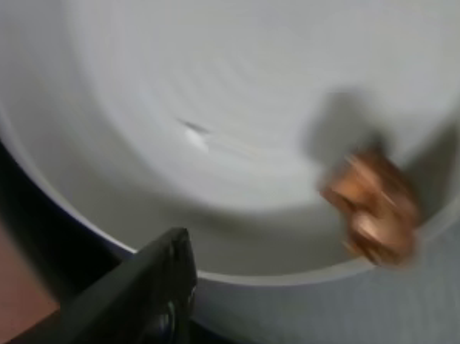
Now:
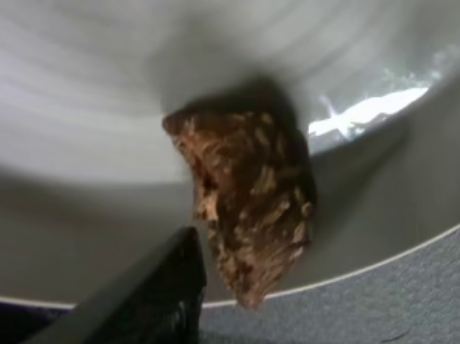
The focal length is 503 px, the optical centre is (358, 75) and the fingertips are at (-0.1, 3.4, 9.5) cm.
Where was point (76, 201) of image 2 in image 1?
[259, 224]
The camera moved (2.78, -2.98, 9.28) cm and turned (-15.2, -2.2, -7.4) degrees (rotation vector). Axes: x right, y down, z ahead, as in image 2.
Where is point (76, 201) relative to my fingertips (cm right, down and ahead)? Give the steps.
In image 1: (259, 224)
Lens distortion: small
Corrected for the turn = (259, 224) rotated by (15.2, 2.2, 7.4) degrees = (273, 74)
Shift in x = 273 − 76 = 197 px
Pixels from centre = 273 − 358 = -85 px
Depth = (focal length × move right − pixels from centre × move ahead) ÷ shift = (503 × 2.78 − (-85) × 9.28) ÷ 197 = (1398.34 − (-788.8)) ÷ 197 = 2187.14 ÷ 197 = 11.1 cm
Right of the camera = (x − centre x) × depth ÷ focal length = (76 − 358) × 11.1 ÷ 503 = -6.2 cm
Down from the camera = (y − centre y) × depth ÷ focal length = (201 − 75) × 11.1 ÷ 503 = 2.8 cm
Offset = (right, down, depth) − fingertips = (-6.2, 2.8, 11.1) − (-0.1, 3.4, 9.5) = (-6.1, -0.6, 1.6) cm
If I closed now, would that point be between the fingertips? no
